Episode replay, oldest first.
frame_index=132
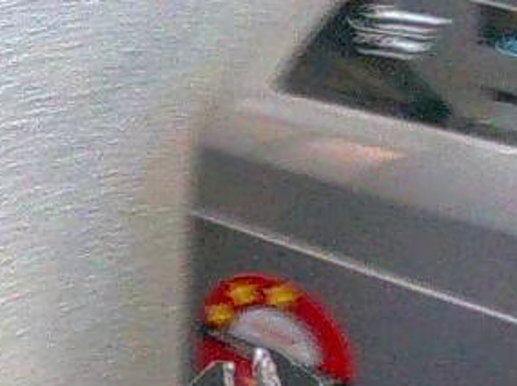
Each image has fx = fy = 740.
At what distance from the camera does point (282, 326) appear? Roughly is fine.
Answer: I'd estimate 0.36 metres.
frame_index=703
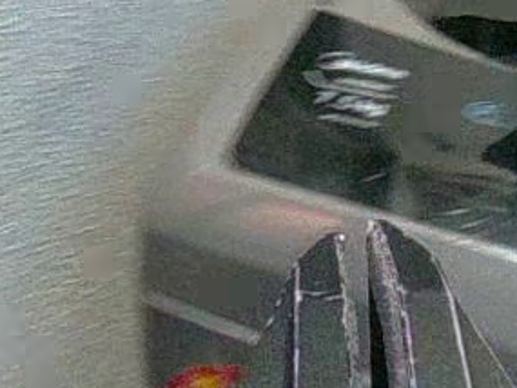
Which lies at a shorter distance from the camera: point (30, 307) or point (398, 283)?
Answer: It's point (398, 283).
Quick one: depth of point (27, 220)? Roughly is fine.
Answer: 0.42 metres or so.
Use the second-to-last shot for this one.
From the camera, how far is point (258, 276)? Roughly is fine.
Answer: I'd estimate 0.36 metres.
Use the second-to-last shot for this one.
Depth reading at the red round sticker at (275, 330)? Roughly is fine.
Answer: The red round sticker at (275, 330) sits about 0.36 metres away.
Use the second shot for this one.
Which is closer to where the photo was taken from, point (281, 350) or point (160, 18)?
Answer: Closer: point (281, 350)
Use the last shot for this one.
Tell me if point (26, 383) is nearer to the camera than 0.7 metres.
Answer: yes
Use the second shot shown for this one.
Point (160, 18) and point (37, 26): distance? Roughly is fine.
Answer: They're about 0.13 metres apart.
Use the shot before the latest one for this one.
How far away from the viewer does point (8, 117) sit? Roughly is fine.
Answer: About 0.35 metres.
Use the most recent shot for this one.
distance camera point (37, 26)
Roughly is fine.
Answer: 0.38 metres.
